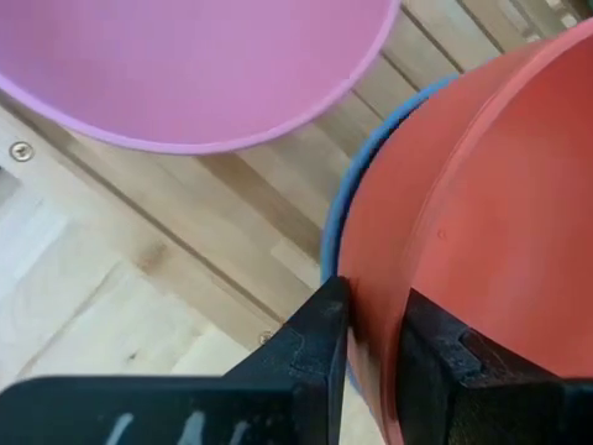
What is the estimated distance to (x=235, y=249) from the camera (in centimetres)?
20.2

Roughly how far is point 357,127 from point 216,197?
8.0 cm

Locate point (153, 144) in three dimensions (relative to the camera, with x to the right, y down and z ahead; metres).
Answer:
(-0.043, -0.024, 0.125)

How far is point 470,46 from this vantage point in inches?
8.55

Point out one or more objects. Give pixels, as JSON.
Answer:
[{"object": "blue bowl", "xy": [342, 211]}]

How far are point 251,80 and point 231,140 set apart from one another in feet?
0.14

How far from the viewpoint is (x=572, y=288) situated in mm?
158

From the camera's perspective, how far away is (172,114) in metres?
0.14

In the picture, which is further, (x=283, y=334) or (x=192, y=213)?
(x=192, y=213)

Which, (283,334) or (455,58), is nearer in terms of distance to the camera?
(283,334)

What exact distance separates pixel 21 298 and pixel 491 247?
35.9cm

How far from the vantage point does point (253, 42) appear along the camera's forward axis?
0.17 m

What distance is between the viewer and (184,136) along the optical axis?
0.13 metres

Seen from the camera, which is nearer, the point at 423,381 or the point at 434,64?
the point at 423,381

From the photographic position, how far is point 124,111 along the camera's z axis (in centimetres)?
13.7

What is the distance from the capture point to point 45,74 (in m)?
0.13

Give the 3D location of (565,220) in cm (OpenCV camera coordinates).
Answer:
(11.4, -0.1, 15.9)

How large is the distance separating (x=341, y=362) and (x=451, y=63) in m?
0.20
